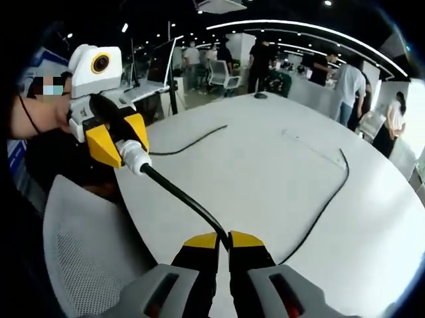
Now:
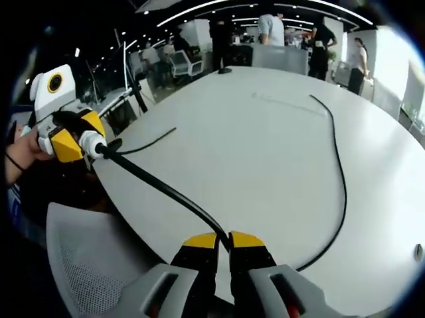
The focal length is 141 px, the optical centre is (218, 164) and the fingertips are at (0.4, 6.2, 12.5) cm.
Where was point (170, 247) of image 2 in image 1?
[170, 249]
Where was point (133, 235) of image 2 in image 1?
[135, 234]
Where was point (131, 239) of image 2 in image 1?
[132, 237]
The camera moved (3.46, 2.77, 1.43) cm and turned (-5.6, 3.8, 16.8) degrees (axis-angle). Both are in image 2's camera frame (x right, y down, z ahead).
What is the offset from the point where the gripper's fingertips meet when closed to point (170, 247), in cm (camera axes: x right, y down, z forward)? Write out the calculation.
Match in image 1: (170, 249)
Lens distortion: too large to triangulate
Depth by eye ≈ 20.0 cm
Right of the camera ≈ -8.1 cm
Down from the camera ≈ 14.2 cm
From the fingertips = (right, down, depth) - fingertips = (-8.1, 14.2, 20.0) - (0.4, 6.2, 12.5) = (-8.5, 8.0, 7.5) cm
Between the fingers? no
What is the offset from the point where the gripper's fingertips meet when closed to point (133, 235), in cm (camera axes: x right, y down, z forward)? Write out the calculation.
Match in image 1: (135, 234)
Lens distortion: too large to triangulate
Depth by eye ≈ 24.2 cm
Right of the camera ≈ -19.1 cm
Down from the camera ≈ 15.9 cm
From the fingertips = (right, down, depth) - fingertips = (-19.1, 15.9, 24.2) - (0.4, 6.2, 12.5) = (-19.5, 9.7, 11.7) cm
Between the fingers? no
